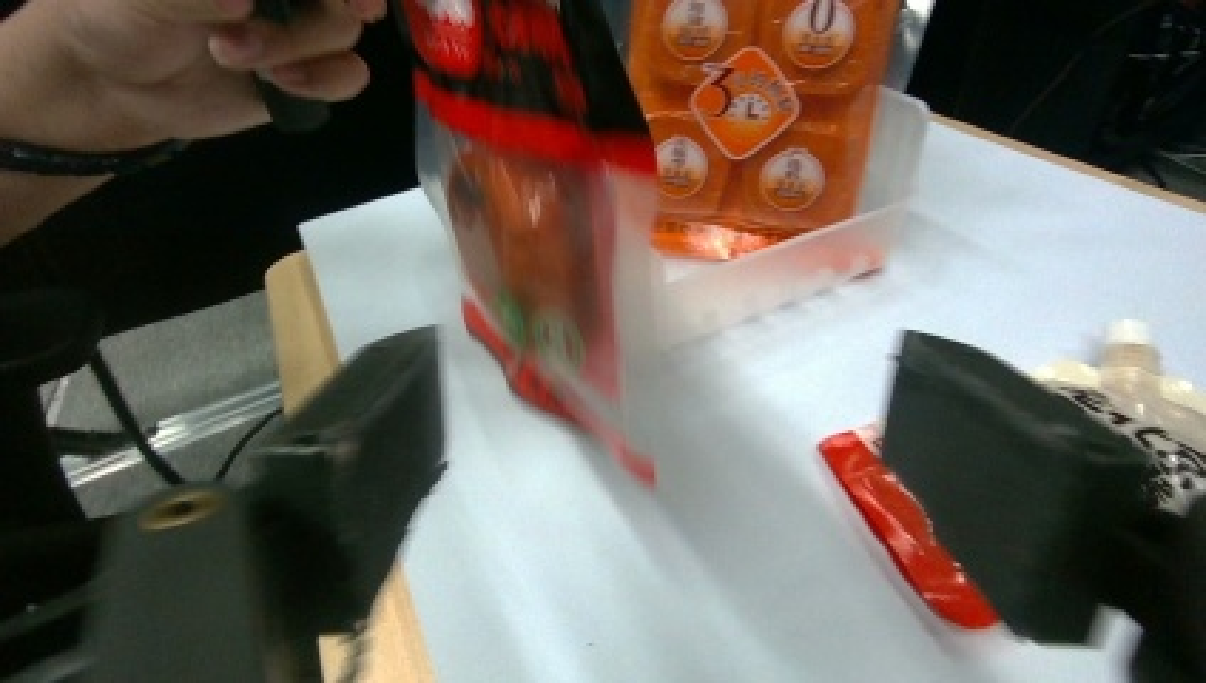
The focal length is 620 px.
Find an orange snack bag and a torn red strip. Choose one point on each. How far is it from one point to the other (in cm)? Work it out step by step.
Orange snack bag: pixel (755, 98), depth ~ 35.3 cm
Torn red strip: pixel (903, 536), depth ~ 23.0 cm
Offset across the image ~ 21.4 cm
Depth offset = 35.3 - 23.0 = 12.3 cm
Distance = sqrt(offset across the image**2 + depth offset**2) = sqrt(21.4**2 + 12.3**2) = 24.7 cm
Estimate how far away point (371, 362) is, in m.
0.085
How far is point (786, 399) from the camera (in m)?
0.305
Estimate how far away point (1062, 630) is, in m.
0.070
